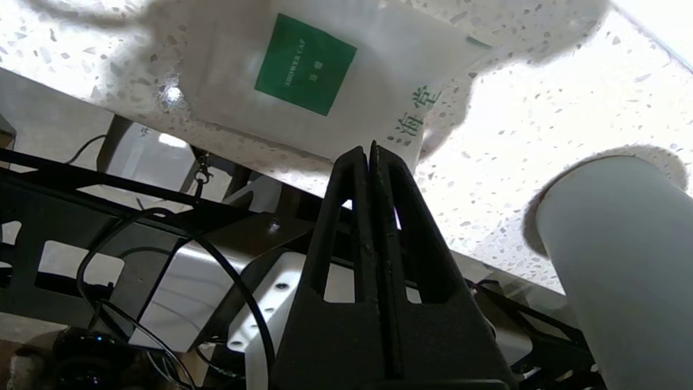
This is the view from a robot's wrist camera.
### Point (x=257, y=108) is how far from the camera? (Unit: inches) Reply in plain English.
It's roughly 6.4 inches from the lens.

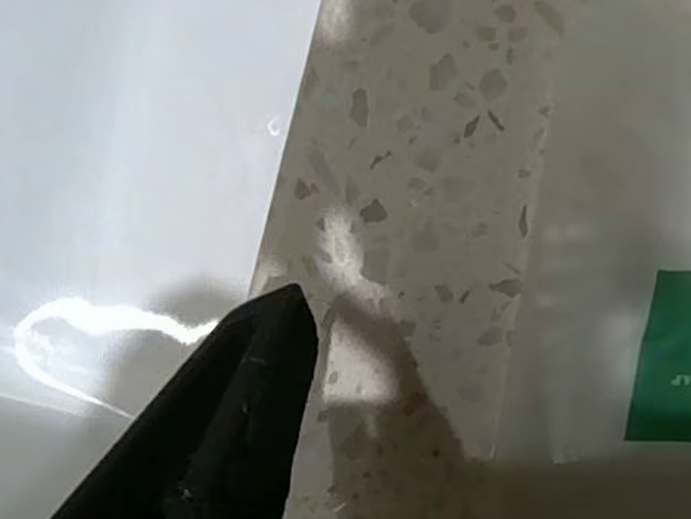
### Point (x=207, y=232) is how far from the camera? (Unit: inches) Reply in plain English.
It's roughly 6.1 inches from the lens.

